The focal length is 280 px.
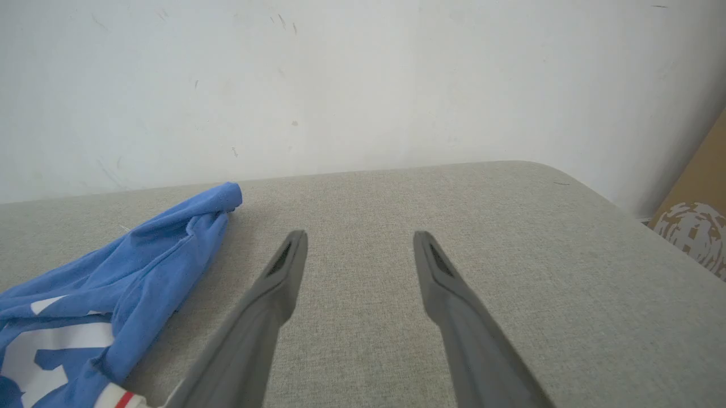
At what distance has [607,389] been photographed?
0.546ft

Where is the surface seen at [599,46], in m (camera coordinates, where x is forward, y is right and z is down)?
(0.475, 0.422, -0.320)

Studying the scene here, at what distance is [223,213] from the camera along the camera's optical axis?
0.871 feet

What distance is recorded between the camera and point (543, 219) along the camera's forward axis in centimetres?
31.4

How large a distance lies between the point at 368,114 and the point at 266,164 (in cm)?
22.5

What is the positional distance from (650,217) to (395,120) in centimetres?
77.0

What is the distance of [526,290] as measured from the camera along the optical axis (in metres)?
0.230

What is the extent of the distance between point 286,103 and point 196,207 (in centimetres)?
32.0

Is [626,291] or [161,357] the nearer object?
[161,357]

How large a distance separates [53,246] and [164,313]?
0.213 m

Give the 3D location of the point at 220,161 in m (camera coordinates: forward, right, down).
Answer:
(0.549, -0.282, -0.128)

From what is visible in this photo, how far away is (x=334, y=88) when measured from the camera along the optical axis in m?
0.487

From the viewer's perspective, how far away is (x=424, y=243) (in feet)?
0.339

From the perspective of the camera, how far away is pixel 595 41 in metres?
0.470

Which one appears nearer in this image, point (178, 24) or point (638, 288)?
point (638, 288)

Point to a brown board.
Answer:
(697, 215)

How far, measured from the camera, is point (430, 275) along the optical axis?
0.297ft

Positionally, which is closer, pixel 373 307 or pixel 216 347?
pixel 216 347
